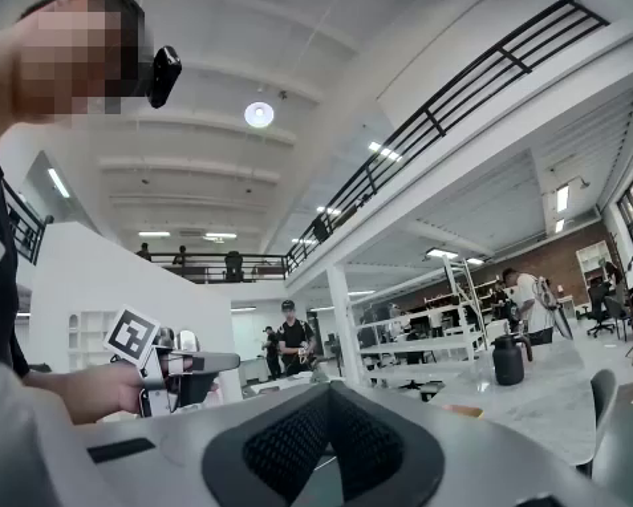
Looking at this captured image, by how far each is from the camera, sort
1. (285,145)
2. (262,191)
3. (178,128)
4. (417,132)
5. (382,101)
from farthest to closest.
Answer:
(262,191), (285,145), (178,128), (382,101), (417,132)

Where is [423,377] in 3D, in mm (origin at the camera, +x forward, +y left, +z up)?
(1948, -1313, -1491)

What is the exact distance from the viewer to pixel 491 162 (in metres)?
1.451

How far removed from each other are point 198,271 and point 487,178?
20.284 ft

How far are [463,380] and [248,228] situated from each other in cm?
791.9

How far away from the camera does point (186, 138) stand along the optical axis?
432.5cm

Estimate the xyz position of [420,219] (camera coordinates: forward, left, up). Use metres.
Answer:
(2.993, -1.645, 0.581)

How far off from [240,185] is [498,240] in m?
7.413

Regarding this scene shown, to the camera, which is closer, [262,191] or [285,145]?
[285,145]

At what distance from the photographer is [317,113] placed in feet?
14.312

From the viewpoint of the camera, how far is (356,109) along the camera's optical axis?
342.7 centimetres

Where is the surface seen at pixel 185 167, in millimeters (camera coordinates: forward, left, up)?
(4800, 3487, 2358)

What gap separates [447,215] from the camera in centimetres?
292.4

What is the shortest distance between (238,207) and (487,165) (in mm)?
6801

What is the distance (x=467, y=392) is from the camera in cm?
61.5

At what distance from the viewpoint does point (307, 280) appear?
14.529ft

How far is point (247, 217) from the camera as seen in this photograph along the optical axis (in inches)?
286.84

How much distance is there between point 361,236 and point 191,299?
113.89 inches

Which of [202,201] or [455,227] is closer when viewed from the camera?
[455,227]

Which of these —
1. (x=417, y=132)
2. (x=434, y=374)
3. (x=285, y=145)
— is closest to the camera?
(x=434, y=374)

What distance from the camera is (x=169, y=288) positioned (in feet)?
9.019

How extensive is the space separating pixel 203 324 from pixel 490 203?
5074 mm

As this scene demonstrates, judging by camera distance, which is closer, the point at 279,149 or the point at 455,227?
the point at 455,227
